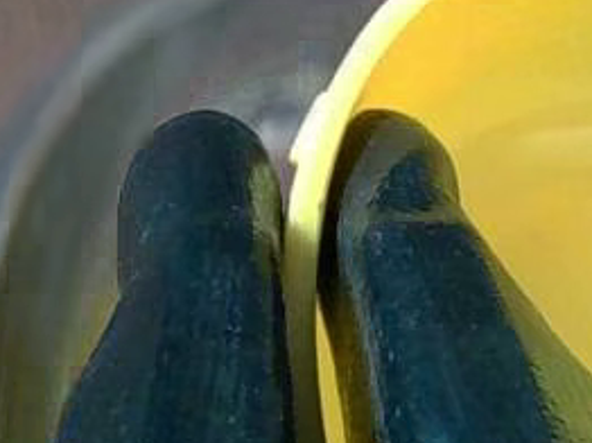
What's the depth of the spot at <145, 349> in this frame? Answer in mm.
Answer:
64 millimeters
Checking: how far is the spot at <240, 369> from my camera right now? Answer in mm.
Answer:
63 millimeters
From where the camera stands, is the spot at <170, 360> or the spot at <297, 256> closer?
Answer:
the spot at <170, 360>
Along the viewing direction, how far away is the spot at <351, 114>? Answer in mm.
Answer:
94 millimeters
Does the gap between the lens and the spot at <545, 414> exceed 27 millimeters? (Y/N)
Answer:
Y
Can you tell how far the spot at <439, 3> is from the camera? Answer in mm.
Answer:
99 millimeters
